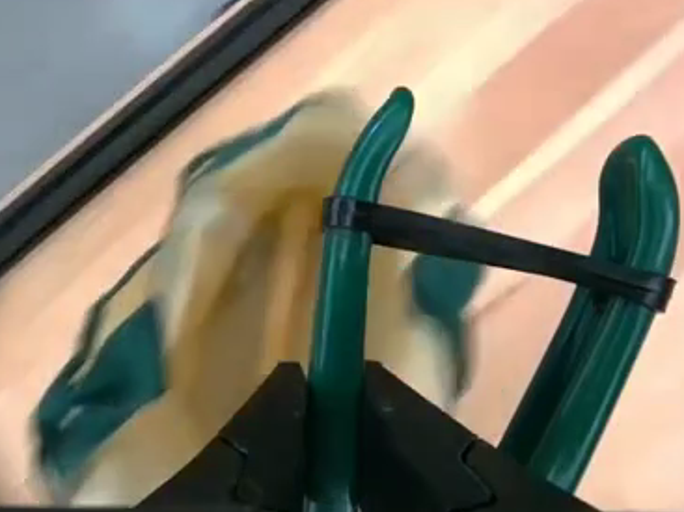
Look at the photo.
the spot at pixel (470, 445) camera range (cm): 7.4
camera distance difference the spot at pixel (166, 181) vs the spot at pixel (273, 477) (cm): 27.2
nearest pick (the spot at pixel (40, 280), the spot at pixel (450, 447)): spot at pixel (450, 447)
